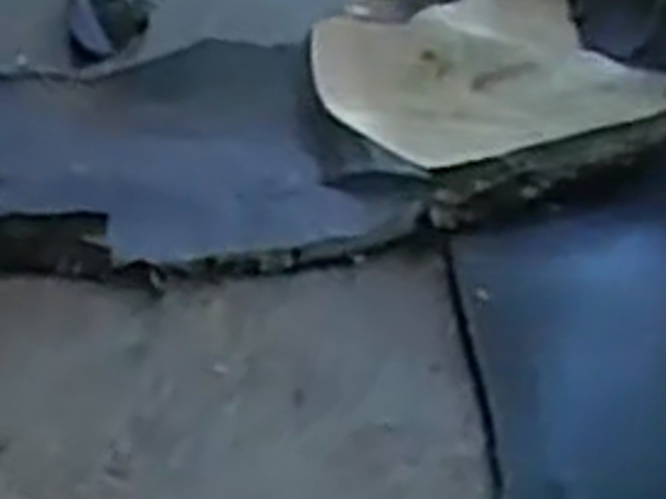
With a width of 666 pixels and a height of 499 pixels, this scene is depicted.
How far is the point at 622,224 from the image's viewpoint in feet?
2.131

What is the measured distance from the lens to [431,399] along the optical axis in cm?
62.0

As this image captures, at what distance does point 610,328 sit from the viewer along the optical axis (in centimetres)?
61.7

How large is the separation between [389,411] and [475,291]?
60 millimetres

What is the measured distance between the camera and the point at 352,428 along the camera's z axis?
2.008 feet

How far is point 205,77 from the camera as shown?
695mm

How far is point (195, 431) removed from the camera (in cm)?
61.0

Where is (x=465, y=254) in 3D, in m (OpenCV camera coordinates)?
(0.052, 0.002, 0.648)

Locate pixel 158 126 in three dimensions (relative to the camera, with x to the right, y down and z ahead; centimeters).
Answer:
(-7.4, -5.2, 68.3)

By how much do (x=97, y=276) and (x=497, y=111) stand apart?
0.577 feet

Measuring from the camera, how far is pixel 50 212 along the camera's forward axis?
0.639 meters

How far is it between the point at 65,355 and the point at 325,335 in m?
0.103

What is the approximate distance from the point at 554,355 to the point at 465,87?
0.411ft

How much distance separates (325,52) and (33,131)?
12.8 cm

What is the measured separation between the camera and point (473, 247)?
2.132ft

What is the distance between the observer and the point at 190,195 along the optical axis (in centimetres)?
66.4

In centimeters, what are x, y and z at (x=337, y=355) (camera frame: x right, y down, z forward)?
(0.2, 4.1, 62.9)

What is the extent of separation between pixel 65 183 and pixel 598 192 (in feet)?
0.710
